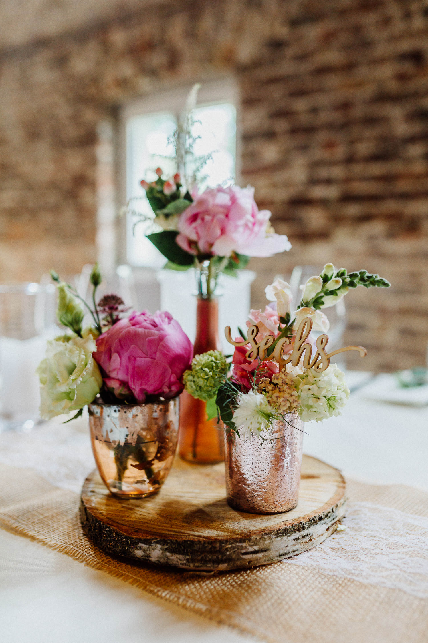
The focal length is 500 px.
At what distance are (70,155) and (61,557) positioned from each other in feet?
12.2

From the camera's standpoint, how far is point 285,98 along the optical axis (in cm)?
287

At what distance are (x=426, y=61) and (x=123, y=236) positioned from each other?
229 cm

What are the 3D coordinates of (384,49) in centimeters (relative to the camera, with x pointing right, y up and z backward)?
(88, 140, -255)

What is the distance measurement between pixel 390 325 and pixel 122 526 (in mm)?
2408

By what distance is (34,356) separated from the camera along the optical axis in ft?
3.42

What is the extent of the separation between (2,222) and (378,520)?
432cm

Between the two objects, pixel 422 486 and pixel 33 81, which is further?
pixel 33 81

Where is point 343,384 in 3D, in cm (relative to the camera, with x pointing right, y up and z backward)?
(14, -7, -53)

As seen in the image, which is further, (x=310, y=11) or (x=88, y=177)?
(x=88, y=177)

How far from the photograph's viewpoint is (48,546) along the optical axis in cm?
57

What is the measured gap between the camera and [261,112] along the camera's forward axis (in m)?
2.96

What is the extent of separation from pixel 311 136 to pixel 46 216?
89.0 inches

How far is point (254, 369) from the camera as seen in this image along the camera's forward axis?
56cm

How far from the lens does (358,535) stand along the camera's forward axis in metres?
0.59

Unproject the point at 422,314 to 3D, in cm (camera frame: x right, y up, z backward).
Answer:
(110, 4, -262)

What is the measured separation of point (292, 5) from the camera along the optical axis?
2.77 metres

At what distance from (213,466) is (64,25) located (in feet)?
12.8

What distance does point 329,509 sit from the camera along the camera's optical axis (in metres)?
0.59

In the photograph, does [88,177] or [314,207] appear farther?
[88,177]

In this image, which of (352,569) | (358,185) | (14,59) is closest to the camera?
(352,569)

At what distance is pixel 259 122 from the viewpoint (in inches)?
117

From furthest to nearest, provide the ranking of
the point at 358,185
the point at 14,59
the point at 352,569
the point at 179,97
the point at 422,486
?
1. the point at 14,59
2. the point at 179,97
3. the point at 358,185
4. the point at 422,486
5. the point at 352,569
